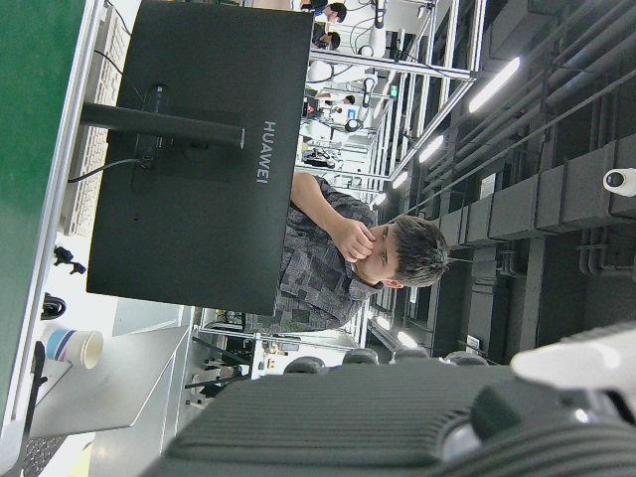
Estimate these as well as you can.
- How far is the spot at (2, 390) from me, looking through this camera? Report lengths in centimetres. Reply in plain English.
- The camera sees the spot at (2, 390) at a depth of 37.8 cm.
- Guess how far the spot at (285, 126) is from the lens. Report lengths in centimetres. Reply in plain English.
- The spot at (285, 126) lies at roughly 80.0 cm from the camera.
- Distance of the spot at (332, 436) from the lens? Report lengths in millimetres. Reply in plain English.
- Looking through the camera, the spot at (332, 436) is about 90 mm away.
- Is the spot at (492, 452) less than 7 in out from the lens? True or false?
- true
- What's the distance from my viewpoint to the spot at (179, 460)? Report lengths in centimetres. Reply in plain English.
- In camera coordinates, the spot at (179, 460) has a depth of 8.7 cm.
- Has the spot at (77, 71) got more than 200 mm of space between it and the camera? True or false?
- true
